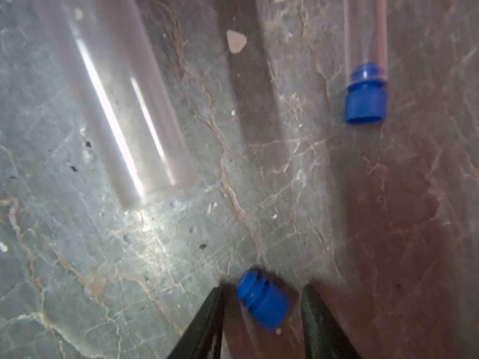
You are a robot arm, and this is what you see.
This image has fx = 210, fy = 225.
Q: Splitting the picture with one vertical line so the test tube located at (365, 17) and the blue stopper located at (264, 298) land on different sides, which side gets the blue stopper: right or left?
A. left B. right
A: A
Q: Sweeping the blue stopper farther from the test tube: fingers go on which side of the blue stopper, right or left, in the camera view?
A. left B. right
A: B
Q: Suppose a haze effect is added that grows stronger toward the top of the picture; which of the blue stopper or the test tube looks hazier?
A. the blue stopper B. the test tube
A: B
